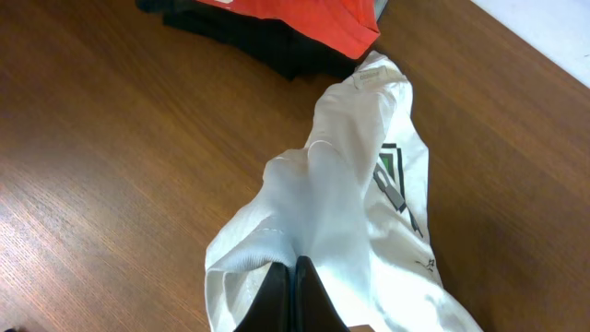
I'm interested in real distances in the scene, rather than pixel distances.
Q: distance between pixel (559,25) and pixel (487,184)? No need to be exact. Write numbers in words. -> Twenty-four centimetres
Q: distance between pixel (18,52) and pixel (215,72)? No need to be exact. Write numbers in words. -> Twenty-seven centimetres
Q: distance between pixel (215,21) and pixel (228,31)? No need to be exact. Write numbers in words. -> Two centimetres
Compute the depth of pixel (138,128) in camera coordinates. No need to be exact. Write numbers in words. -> Forty centimetres
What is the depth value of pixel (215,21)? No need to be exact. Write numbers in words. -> Thirty-eight centimetres
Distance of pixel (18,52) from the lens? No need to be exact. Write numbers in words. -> Forty-one centimetres
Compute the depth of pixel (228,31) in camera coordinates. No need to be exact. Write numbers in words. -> Thirty-nine centimetres
